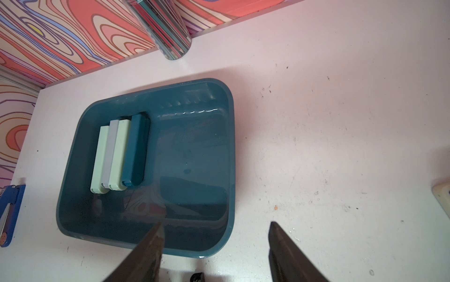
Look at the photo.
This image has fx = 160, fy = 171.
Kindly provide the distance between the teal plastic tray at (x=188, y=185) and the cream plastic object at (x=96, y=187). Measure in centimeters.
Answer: 20.8
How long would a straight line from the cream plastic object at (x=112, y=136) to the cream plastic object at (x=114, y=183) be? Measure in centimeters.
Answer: 10.5
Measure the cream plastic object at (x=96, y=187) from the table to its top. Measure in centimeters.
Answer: 3.1
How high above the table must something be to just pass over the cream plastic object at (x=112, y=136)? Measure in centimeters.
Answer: 3.3
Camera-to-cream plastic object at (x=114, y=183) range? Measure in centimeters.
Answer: 32.2
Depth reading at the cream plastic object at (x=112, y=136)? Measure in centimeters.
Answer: 36.2
